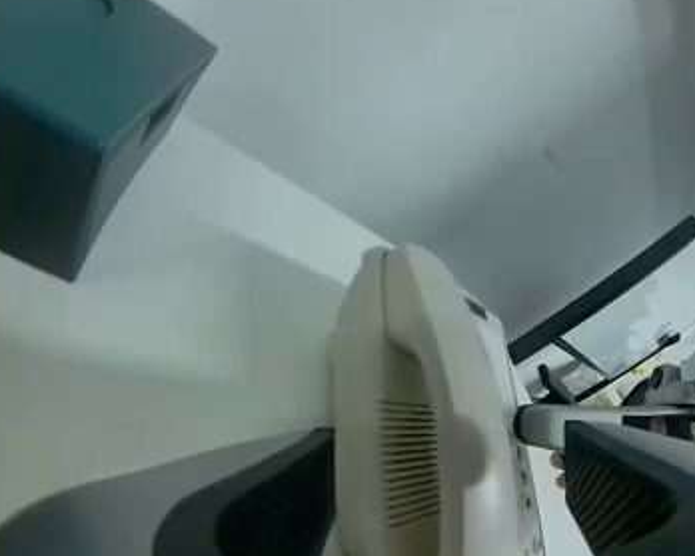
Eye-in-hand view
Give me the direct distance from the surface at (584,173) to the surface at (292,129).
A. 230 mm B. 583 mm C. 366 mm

B. 583 mm

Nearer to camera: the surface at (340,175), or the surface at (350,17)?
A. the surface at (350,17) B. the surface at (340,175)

A. the surface at (350,17)

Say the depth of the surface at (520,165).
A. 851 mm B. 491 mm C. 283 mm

B. 491 mm

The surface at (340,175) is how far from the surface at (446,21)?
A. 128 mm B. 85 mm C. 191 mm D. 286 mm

D. 286 mm

